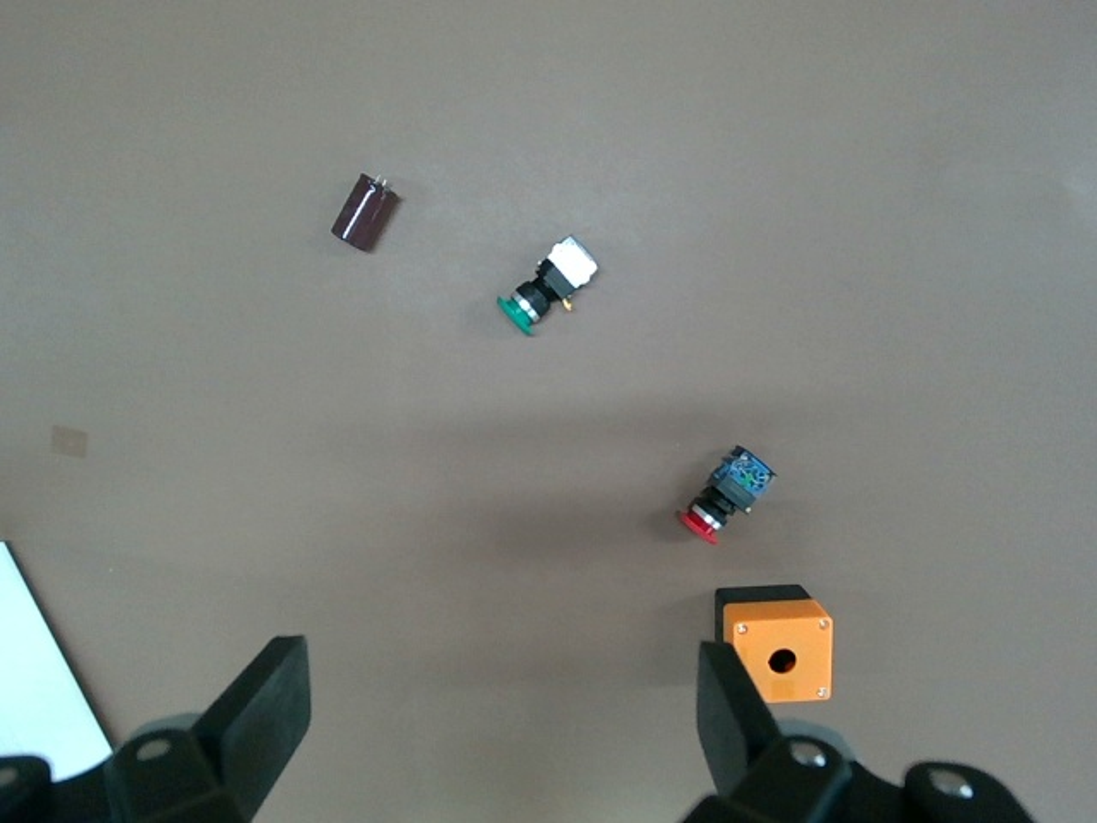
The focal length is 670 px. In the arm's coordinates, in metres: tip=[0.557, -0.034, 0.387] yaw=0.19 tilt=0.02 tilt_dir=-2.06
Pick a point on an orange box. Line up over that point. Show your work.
Orange box: at (779, 630)
Going straight down, the gripper lands at: (541, 424)
Gap right in the picture ≈ 0.183 m
Gap up in the picture ≈ -0.154 m
Picture right, in the arm's axes = (cos(yaw), sin(yaw)) = (cos(0.19), sin(0.19)) = (0.982, 0.189)
Picture up, in the arm's axes = (-sin(yaw), cos(yaw)) = (-0.189, 0.982)
Move = gap right · picture right + gap up · picture up = 0.183 · (0.982, 0.189) + (-0.154) · (-0.189, 0.982) = (0.209, -0.117) m
Goal = tip + move = (0.557, -0.034) + (0.209, -0.117) = (0.766, -0.151) m
Distance to move = √(0.209² + (-0.117)²) = 0.240 m
Lined up to begin with (within 0.02 m)? 0.240 ≥ 0.02, so no
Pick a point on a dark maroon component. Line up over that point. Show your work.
Dark maroon component: at (371, 204)
Going straight down, the gripper lands at: (541, 424)
Gap right in the picture ≈ -0.124 m
Gap up in the picture ≈ 0.174 m
Picture right, in the arm's axes = (cos(yaw), sin(yaw)) = (cos(0.19), sin(0.19)) = (0.982, 0.189)
Picture up, in the arm's axes = (-sin(yaw), cos(yaw)) = (-0.189, 0.982)
Move = gap right · picture right + gap up · picture up = -0.124 · (0.982, 0.189) + 0.174 · (-0.189, 0.982) = (-0.155, 0.147) m
Goal = tip + move = (0.557, -0.034) + (-0.155, 0.147) = (0.402, 0.113) m
Distance to move = √((-0.155)² + 0.147²) = 0.214 m
Lined up to begin with (within 0.02 m)? 0.214 ≥ 0.02, so no
